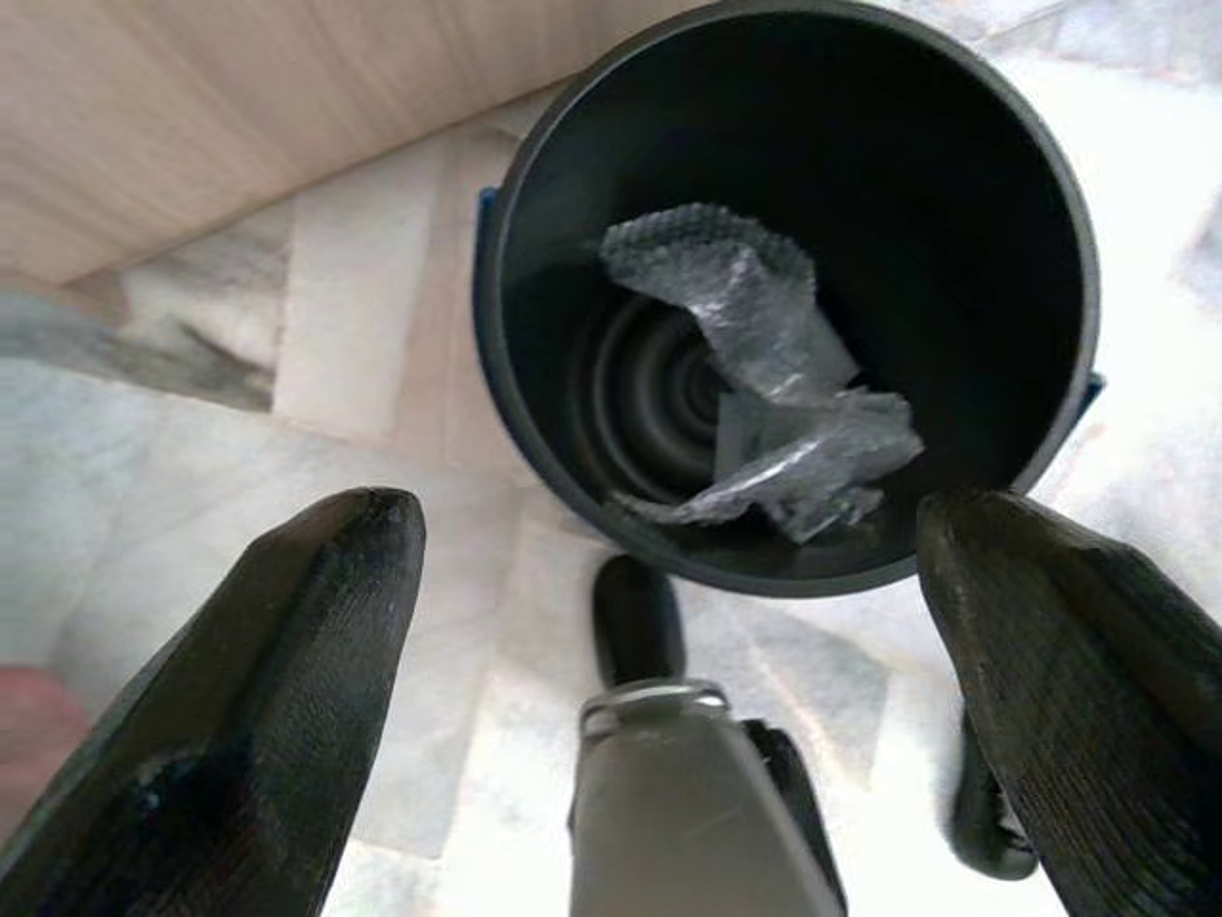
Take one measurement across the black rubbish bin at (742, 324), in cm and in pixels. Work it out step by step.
Actual span ≈ 28.6 cm
Edge pixels: (537, 473), (1034, 115)
Apparent span = √((1034 - 537)² + (473 - 115)²) = 613 px
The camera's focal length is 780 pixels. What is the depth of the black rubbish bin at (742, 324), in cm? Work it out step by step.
Distance = focal length × actual span / apparent span = 780 × 28.6 / 613 = 36.4 cm
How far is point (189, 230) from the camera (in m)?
0.601
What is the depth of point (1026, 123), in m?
0.360
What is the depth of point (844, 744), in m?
0.619
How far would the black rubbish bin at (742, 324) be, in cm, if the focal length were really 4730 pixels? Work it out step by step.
Distance = focal length × actual span / apparent span = 4730 × 28.6 / 613 = 220.7 cm
